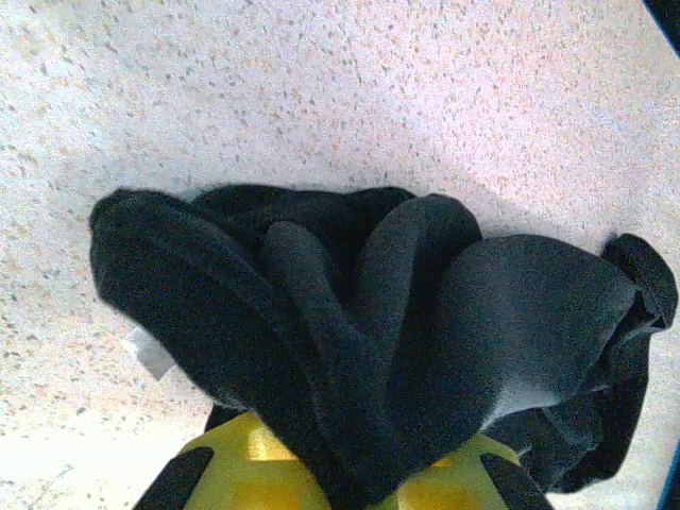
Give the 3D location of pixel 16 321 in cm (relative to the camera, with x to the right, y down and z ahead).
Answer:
(-14.5, 3.0, 18.4)

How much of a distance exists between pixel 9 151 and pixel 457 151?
0.856 ft

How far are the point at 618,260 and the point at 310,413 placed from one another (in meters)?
0.449

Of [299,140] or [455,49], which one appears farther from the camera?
[455,49]

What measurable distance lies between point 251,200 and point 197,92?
0.059 m

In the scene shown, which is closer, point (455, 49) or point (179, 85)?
point (179, 85)

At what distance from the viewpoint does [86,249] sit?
7.60 inches

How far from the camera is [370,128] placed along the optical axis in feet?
0.854

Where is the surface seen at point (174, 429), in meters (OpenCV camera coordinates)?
(-0.092, 0.097, 0.228)

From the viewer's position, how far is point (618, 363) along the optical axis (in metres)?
0.426

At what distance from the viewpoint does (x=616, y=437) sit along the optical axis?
0.431m

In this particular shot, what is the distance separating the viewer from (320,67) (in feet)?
0.778

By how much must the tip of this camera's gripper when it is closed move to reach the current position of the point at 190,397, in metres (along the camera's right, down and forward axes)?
(-0.085, 0.046, 0.137)

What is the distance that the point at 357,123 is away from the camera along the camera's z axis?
0.838 ft

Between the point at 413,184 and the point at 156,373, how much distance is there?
0.197m

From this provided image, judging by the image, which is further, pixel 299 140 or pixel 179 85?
pixel 299 140

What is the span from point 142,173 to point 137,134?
0.061 ft

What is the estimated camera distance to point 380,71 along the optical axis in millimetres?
258

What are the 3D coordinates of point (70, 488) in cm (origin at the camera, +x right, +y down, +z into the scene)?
(-13.6, 11.8, 20.6)

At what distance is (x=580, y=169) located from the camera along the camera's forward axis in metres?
0.382

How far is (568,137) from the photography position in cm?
36.6

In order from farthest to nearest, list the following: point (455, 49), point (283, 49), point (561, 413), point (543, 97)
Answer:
point (561, 413) → point (543, 97) → point (455, 49) → point (283, 49)

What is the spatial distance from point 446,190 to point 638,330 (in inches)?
10.94

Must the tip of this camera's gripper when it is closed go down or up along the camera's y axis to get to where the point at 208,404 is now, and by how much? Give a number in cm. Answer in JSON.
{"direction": "down", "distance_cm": 5.2}

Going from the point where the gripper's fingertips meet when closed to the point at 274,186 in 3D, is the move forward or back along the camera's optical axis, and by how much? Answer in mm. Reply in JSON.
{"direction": "forward", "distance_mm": 142}

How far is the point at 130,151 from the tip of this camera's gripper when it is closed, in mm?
167

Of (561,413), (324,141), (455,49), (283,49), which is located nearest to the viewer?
(283,49)
